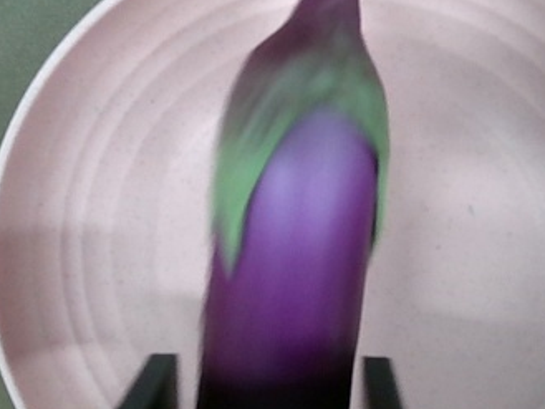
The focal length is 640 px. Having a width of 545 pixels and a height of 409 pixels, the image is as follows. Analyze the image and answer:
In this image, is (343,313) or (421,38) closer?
(343,313)

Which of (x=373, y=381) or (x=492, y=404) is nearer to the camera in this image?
(x=373, y=381)

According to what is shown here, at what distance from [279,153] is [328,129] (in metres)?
0.01

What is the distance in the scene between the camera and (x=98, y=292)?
0.20m

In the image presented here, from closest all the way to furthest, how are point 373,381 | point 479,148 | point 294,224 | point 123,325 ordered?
point 294,224 < point 373,381 < point 479,148 < point 123,325

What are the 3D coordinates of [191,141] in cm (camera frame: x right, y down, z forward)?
(-2.3, -1.8, 18.4)

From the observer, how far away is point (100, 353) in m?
0.20

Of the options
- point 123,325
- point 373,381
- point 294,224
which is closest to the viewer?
point 294,224

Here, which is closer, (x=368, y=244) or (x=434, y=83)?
(x=368, y=244)

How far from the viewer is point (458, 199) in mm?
174

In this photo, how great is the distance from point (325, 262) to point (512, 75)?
75mm

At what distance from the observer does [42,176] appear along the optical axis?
0.18 m

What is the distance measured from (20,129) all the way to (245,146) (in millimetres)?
74

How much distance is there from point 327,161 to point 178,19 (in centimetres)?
6.9

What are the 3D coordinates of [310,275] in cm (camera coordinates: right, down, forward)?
(0.8, 1.4, 12.6)

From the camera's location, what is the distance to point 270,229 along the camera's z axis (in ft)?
0.41

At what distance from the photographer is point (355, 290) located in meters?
0.13

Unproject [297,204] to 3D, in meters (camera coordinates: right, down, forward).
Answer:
(0.005, 0.000, 0.122)

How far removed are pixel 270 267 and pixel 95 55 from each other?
0.08 meters

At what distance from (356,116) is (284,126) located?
0.01m

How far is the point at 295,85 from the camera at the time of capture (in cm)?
12.3

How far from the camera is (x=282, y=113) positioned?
12.2 centimetres

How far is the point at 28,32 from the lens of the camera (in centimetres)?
18.8
